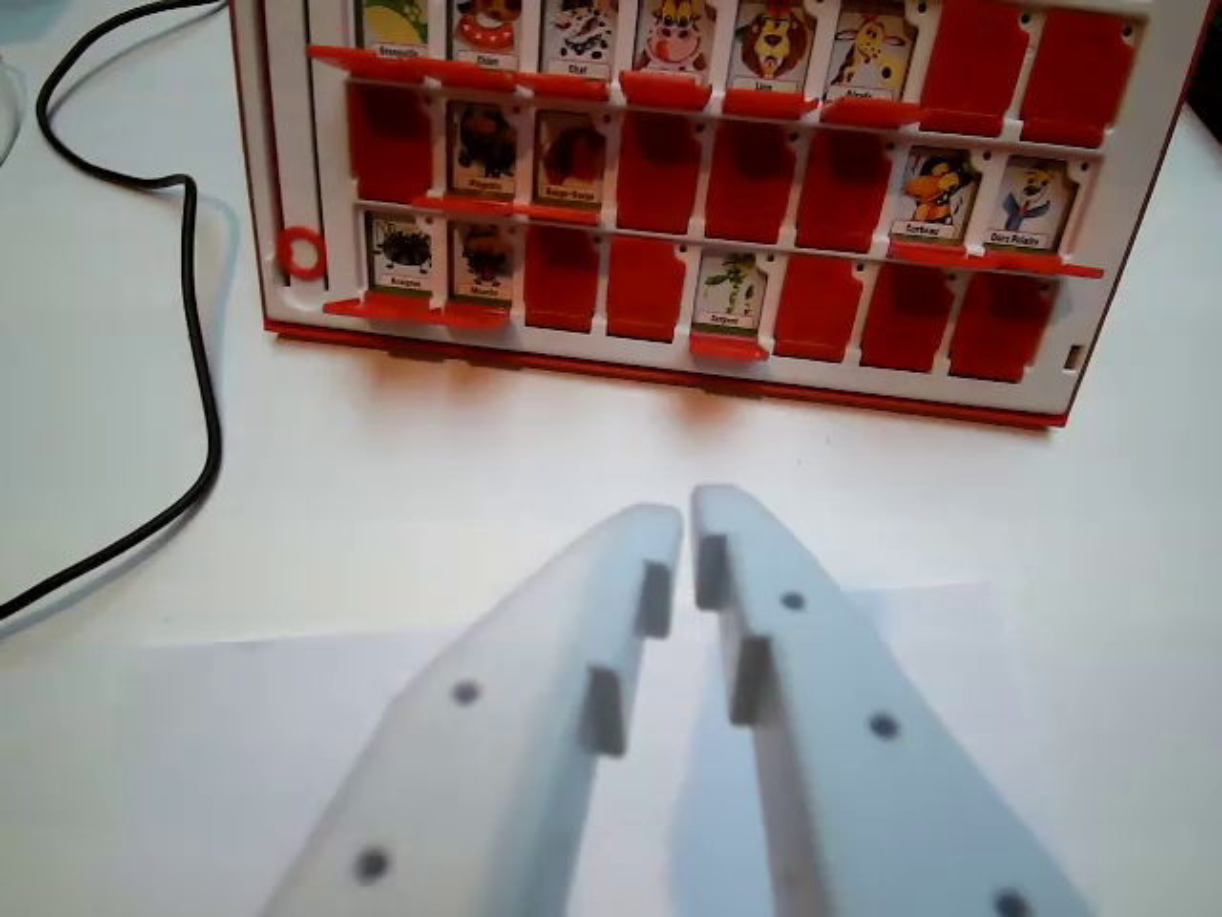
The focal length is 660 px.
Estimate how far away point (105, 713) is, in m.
0.21
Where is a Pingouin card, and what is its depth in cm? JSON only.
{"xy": [396, 239], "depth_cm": 25.3}
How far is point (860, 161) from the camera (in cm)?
22.0
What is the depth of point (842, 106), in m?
0.21
